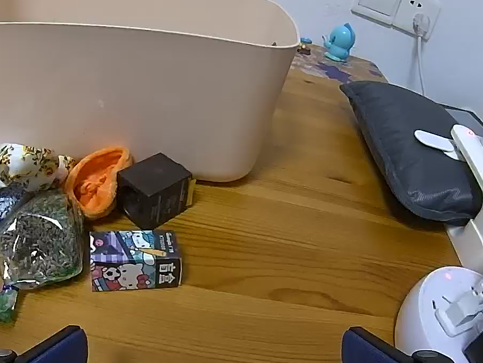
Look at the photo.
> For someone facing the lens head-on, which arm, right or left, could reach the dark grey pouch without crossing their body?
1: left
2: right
1: left
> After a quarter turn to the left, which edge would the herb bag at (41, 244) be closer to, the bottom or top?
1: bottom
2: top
1: bottom
